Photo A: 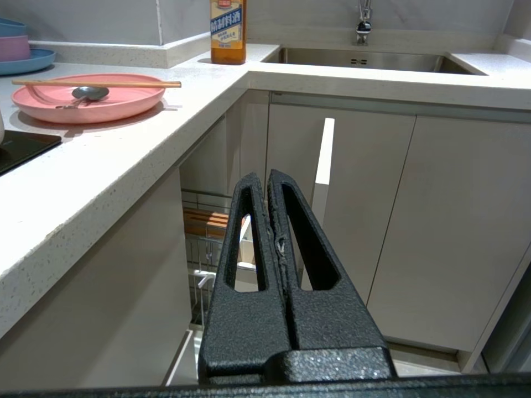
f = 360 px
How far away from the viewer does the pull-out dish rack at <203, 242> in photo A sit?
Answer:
Somewhere near 75.8 cm.
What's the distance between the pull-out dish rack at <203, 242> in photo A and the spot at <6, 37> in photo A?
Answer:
56.1 cm or so.
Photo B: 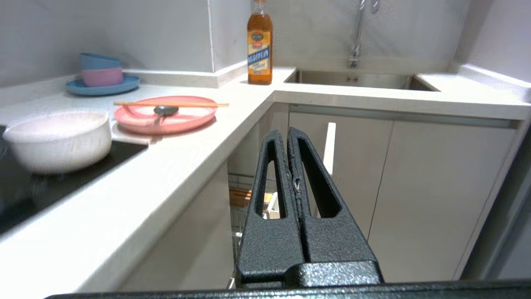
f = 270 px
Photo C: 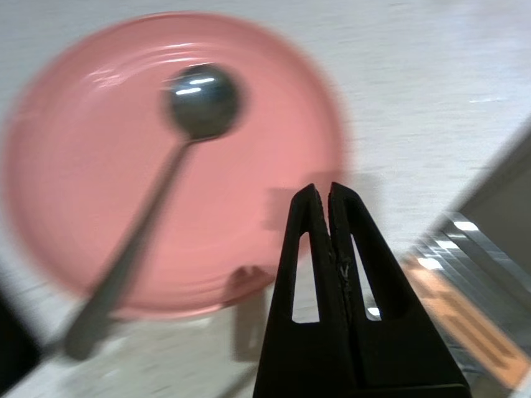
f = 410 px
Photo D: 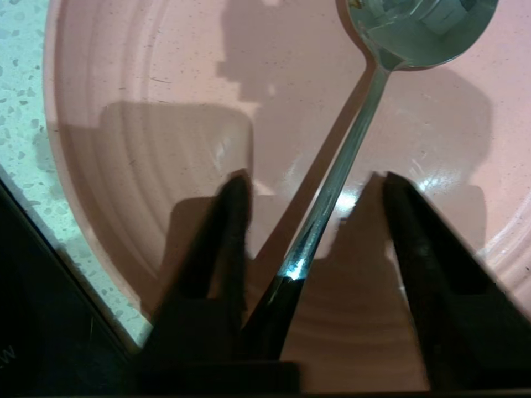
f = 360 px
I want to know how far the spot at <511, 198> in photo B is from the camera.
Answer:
Approximately 78.9 cm.
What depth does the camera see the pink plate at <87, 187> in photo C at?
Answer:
It's 24.2 cm away.
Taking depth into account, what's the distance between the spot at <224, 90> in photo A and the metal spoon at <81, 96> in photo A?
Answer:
Estimated: 23.3 cm.
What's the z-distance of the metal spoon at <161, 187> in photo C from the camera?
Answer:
Depth: 24.4 cm.
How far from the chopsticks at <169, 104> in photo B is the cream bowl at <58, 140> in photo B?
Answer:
Around 26.1 cm.
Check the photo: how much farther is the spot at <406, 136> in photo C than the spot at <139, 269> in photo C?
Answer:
Close to 4.6 cm.
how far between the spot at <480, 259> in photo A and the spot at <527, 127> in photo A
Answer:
33.9 cm or so.
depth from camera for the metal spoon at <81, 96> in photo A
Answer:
It's about 48.0 cm away.
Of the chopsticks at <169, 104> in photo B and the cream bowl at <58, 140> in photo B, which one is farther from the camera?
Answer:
The chopsticks, by depth.
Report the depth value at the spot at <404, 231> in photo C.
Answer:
Estimated at 24.4 cm.
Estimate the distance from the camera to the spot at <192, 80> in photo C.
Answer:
That's 25.6 cm.
